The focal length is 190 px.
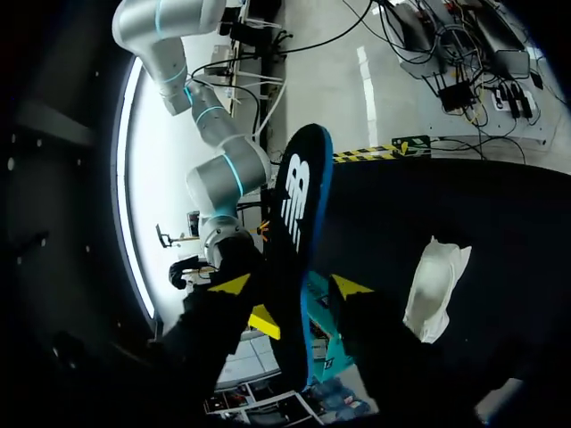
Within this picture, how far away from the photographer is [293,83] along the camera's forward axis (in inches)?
84.01

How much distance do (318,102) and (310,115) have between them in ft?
0.70

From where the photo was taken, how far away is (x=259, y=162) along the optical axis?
35.2cm

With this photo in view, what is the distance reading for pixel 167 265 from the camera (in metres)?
2.63

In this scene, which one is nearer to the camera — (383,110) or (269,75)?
(383,110)

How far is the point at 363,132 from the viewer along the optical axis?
51.82 inches

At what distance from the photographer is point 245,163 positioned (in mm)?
340

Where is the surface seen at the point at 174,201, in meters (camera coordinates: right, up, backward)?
(-1.798, 0.141, -2.554)

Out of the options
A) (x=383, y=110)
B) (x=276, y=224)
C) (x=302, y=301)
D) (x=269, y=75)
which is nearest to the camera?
(x=302, y=301)

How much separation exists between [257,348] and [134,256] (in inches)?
103.18

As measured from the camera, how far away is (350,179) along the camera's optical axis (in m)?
0.51

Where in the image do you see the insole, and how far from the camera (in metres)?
(294, 205), 0.117 metres

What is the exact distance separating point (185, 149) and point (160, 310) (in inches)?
119.79

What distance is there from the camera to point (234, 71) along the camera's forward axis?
2.18 meters

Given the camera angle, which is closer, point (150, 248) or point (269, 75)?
point (150, 248)

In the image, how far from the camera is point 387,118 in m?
1.07

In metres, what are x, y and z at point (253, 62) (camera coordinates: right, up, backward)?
(-0.635, 2.637, -2.565)

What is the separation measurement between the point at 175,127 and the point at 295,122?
188.5 cm
